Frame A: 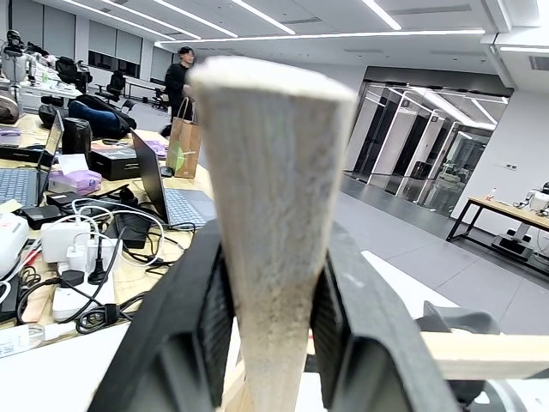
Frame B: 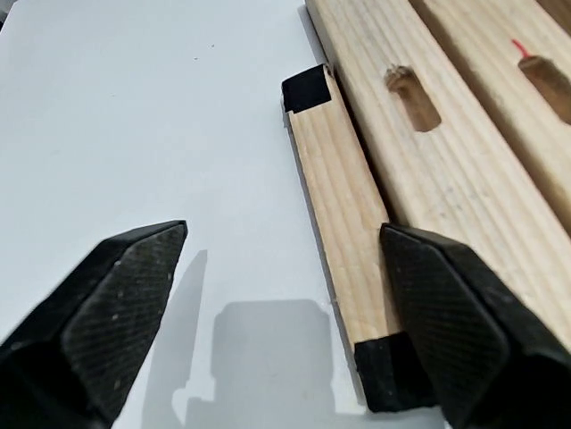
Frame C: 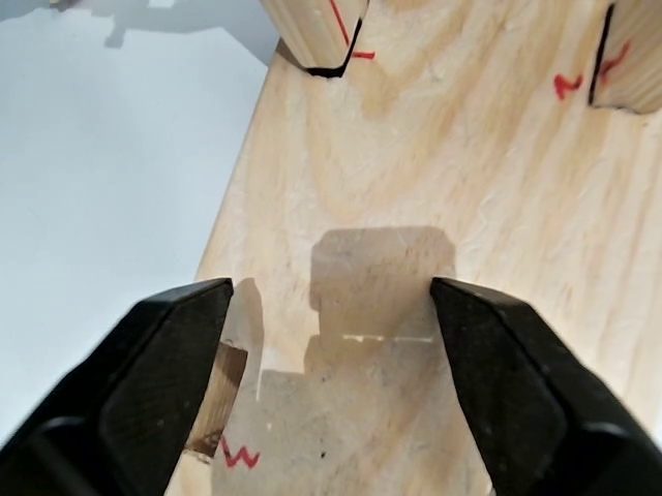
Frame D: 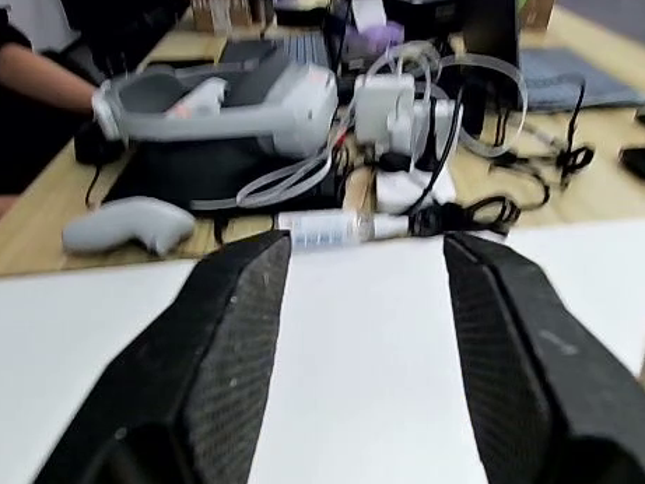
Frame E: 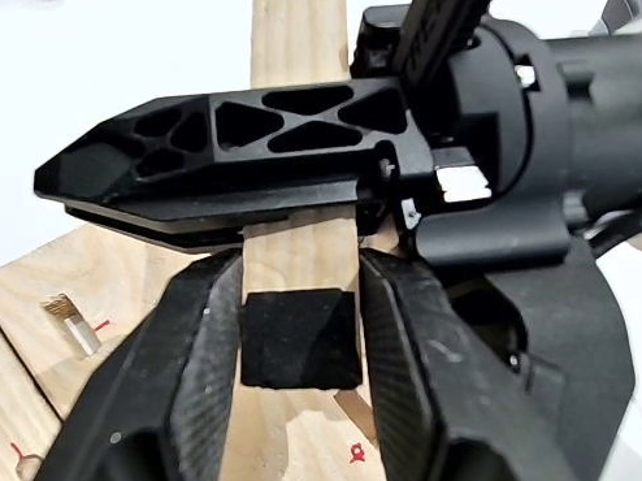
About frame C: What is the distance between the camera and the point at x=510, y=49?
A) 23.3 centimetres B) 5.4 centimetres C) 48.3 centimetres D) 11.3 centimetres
D) 11.3 centimetres
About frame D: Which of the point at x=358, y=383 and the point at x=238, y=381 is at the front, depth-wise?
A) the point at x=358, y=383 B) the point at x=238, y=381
B) the point at x=238, y=381
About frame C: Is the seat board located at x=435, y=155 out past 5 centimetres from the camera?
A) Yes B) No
A) Yes
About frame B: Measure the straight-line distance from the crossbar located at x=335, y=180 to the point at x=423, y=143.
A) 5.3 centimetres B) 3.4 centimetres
B) 3.4 centimetres
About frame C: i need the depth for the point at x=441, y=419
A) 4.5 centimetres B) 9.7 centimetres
B) 9.7 centimetres
